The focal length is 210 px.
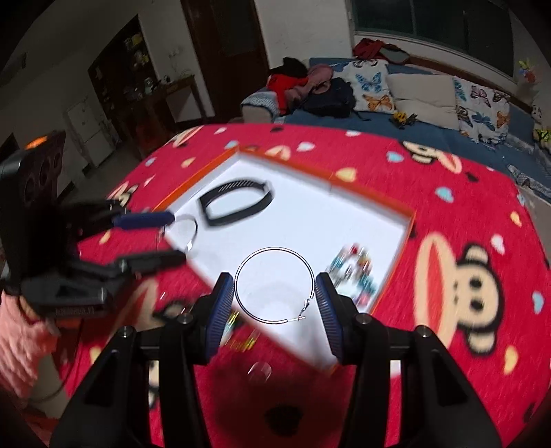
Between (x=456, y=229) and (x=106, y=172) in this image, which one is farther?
(x=106, y=172)

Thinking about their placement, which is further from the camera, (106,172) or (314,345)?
(106,172)

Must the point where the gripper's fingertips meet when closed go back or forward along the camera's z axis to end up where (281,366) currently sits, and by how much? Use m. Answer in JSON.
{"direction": "forward", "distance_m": 0.028}

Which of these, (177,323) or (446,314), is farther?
(446,314)

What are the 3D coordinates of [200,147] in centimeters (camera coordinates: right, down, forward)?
(-18.5, -18.8, 46.5)

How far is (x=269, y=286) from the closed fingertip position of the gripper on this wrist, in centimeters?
8.3

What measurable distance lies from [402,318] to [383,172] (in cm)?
22.2

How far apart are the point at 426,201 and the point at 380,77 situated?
1.507 meters

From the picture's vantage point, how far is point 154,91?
173.2 cm

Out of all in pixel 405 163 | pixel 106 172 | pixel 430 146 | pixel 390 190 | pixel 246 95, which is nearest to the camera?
pixel 390 190

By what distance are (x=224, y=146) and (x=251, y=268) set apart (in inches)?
12.59

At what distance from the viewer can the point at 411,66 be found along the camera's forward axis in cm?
107.7

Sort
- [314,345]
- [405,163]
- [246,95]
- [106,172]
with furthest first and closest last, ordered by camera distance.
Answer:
[106,172] > [246,95] > [405,163] > [314,345]

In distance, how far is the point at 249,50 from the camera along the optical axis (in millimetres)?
1686

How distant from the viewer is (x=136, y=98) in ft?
5.971

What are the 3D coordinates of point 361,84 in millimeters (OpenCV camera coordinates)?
(626, -1040, 1220)

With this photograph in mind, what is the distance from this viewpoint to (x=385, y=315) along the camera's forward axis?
16.9 centimetres

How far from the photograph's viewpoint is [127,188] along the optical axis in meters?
0.419

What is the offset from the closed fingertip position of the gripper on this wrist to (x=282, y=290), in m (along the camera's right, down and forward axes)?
(0.004, 0.028, 0.073)

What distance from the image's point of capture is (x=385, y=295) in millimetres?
181

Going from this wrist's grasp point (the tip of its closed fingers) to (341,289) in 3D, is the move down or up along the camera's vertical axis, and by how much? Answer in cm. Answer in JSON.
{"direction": "down", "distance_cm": 2.7}

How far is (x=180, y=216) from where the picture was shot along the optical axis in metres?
0.299

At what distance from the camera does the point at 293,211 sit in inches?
10.59

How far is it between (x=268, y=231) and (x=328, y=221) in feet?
0.241

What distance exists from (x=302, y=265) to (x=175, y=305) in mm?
152

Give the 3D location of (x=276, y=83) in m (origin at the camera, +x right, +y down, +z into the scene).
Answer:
(-0.002, -0.952, 1.193)

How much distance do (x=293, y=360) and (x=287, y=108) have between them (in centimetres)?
142.5
